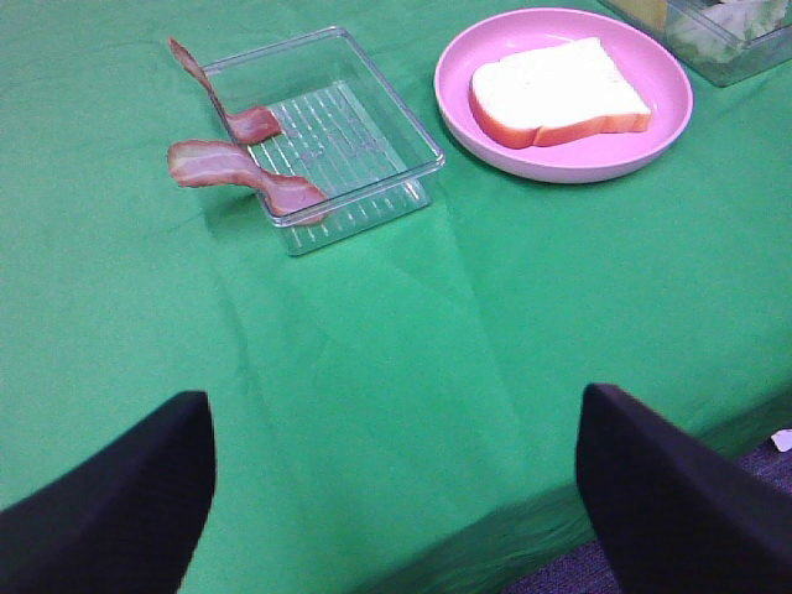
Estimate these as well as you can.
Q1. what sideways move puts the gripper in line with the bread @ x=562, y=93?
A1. 14.6cm to the right, more or less.

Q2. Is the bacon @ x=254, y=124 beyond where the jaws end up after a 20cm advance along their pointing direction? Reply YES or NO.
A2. YES

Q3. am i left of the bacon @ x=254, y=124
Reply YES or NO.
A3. NO

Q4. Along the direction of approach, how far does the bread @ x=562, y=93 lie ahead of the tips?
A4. 42.3cm in the pointing direction.

